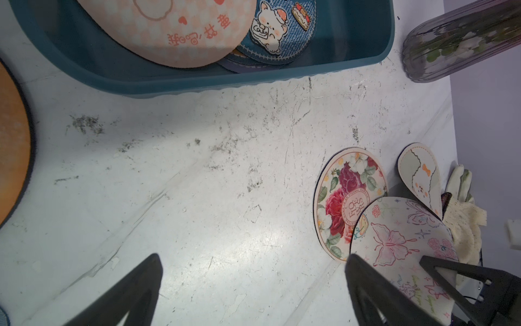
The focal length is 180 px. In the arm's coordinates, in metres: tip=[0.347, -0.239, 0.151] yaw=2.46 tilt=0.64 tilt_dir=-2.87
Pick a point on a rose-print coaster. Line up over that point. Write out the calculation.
Rose-print coaster: at (351, 184)
Where the gripper would land: (213, 211)
Offset right in the picture ~ 0.226 m
Offset up in the picture ~ 0.023 m
Picture right, in the arm's axes = (cos(yaw), sin(yaw)) = (cos(2.46), sin(2.46)) = (-0.777, 0.630)
Picture up, in the arm's axes = (-sin(yaw), cos(yaw)) = (-0.630, -0.777)
Move = offset right * picture right + offset up * picture up = 0.226 * (-0.777, 0.630) + 0.023 * (-0.630, -0.777) = (-0.190, 0.125) m
Goal = tip + move = (0.347, -0.239) + (-0.190, 0.125) = (0.157, -0.114) m
Distance to move = sqrt((-0.190)**2 + 0.125**2) = 0.227 m
Lined up already (within 0.02 m)? 0.227 >= 0.02, so no
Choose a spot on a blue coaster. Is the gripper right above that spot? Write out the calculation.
Blue coaster: at (281, 33)
Where the gripper would land: (213, 211)
Offset right in the picture ~ 0.079 m
Offset up in the picture ~ 0.209 m
Picture right, in the arm's axes = (cos(yaw), sin(yaw)) = (cos(2.46), sin(2.46)) = (-0.777, 0.630)
Picture up, in the arm's axes = (-sin(yaw), cos(yaw)) = (-0.630, -0.777)
Move = offset right * picture right + offset up * picture up = 0.079 * (-0.777, 0.630) + 0.209 * (-0.630, -0.777) = (-0.193, -0.113) m
Goal = tip + move = (0.347, -0.239) + (-0.193, -0.113) = (0.154, -0.352) m
Distance to move = sqrt((-0.193)**2 + (-0.113)**2) = 0.224 m
Lined up (within 0.02 m)? 0.224 >= 0.02, so no
